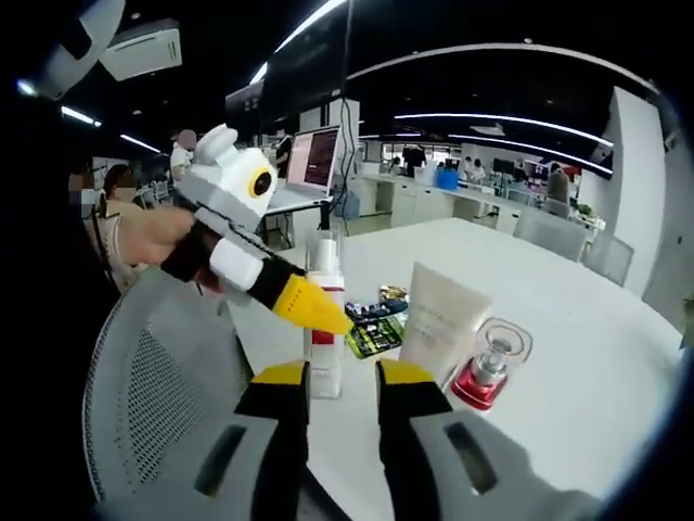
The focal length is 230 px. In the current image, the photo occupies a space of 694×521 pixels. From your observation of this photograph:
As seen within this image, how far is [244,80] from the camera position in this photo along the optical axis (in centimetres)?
267.3

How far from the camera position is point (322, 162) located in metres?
0.694

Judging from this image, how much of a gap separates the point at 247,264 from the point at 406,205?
3097mm

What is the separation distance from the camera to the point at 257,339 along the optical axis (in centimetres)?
32.3

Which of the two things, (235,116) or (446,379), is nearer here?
(446,379)

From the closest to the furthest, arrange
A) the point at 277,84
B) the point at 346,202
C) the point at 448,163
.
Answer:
the point at 277,84 → the point at 346,202 → the point at 448,163

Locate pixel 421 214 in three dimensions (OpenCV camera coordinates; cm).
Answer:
(98.9, -58.6, 280.1)

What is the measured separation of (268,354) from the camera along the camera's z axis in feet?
0.970

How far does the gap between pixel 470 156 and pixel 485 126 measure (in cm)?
95.4

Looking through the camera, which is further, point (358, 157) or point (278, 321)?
point (358, 157)

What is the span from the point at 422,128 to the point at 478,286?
19.139ft

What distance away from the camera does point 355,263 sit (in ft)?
1.920

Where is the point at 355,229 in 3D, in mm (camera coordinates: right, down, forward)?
(151, -440, 3323)

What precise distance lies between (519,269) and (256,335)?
0.724m

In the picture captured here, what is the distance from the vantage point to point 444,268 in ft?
1.847

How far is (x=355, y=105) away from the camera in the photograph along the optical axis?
418.7 centimetres

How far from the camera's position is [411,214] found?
115.44 inches
